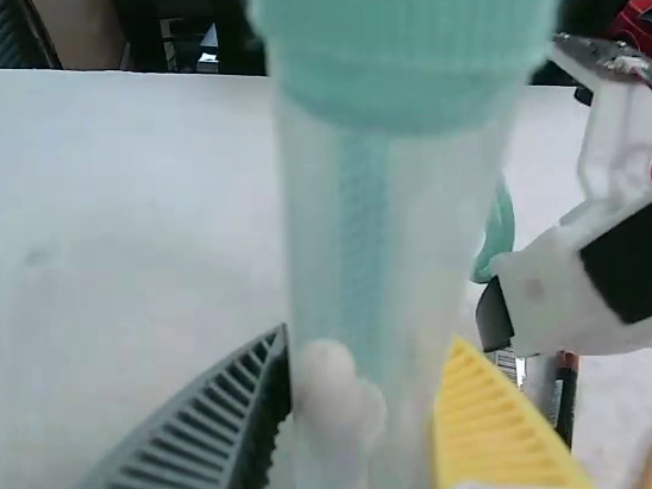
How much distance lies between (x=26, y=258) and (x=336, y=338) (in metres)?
0.273

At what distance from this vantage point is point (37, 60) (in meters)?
0.961

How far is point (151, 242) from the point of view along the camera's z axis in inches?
12.49

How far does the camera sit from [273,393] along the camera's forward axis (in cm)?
10.9

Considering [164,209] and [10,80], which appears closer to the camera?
[164,209]

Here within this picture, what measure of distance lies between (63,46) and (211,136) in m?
0.753

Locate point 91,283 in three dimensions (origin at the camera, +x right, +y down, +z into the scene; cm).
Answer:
(-12.7, 2.1, 29.2)

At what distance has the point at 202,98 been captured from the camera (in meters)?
0.431

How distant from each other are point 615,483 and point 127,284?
0.253 metres

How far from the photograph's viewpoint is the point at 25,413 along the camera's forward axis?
9.43 inches

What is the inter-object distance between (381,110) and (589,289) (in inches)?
5.22

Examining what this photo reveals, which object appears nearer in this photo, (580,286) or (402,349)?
(402,349)

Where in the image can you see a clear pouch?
(393, 233)

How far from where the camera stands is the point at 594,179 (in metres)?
0.187

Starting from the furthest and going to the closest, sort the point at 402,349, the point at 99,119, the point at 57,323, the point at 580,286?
the point at 99,119 > the point at 57,323 > the point at 580,286 > the point at 402,349

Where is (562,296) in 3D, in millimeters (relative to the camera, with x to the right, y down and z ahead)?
(79, 18, 181)

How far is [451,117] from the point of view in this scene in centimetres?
6.3

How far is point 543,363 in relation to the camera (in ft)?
0.899
